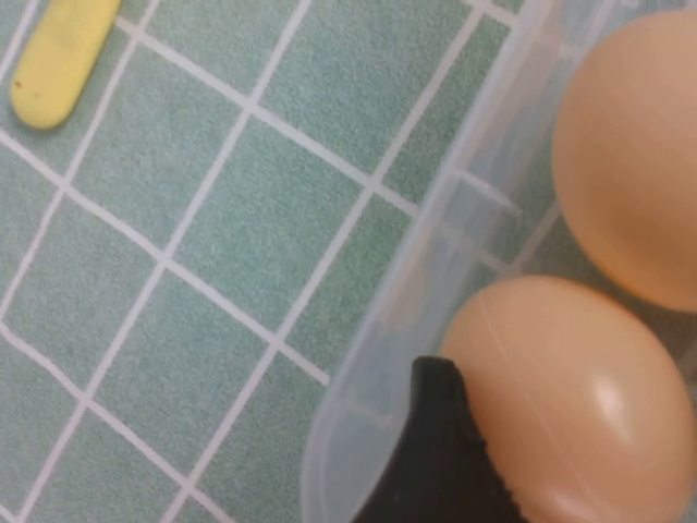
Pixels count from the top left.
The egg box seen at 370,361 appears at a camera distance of 6 in.
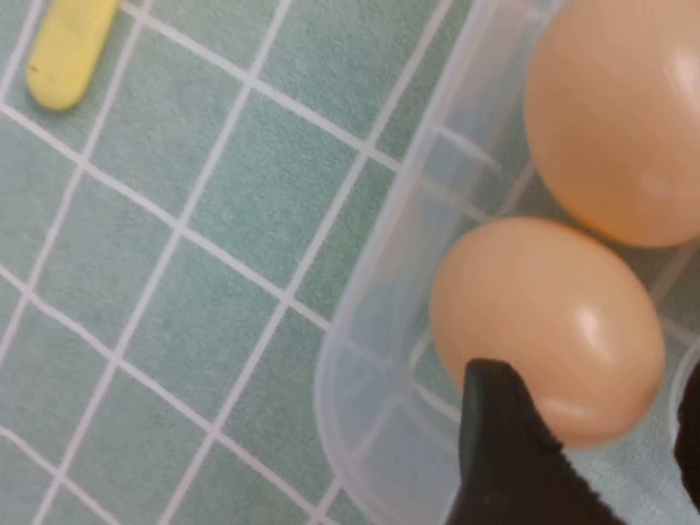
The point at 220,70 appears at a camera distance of 7 in.
